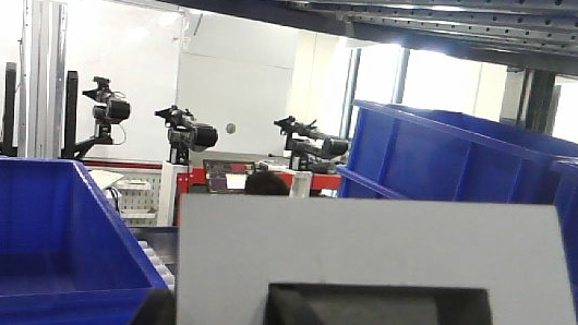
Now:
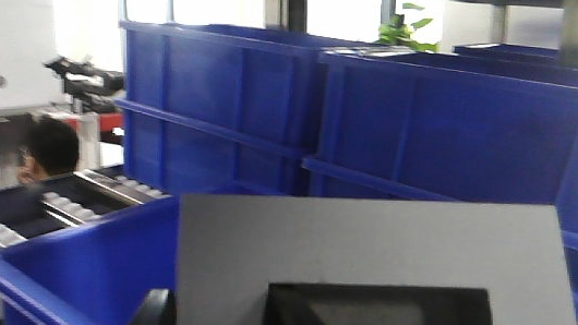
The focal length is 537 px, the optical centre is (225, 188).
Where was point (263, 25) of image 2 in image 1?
[498, 119]
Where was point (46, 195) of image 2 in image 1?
hidden
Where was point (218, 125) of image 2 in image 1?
hidden
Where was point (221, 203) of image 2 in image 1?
moved
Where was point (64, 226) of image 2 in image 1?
hidden
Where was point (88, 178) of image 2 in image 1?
hidden
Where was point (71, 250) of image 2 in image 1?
hidden
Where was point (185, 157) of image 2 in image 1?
hidden
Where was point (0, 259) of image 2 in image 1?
hidden
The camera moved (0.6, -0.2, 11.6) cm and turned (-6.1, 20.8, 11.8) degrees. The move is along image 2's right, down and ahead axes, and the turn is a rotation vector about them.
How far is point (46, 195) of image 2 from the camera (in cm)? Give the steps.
Same point in image 1: hidden, so can't triangulate
Estimated depth ≈ 106.7 cm
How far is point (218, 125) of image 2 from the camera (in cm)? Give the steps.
Same point in image 1: hidden, so can't triangulate
Estimated depth ≈ 95.2 cm
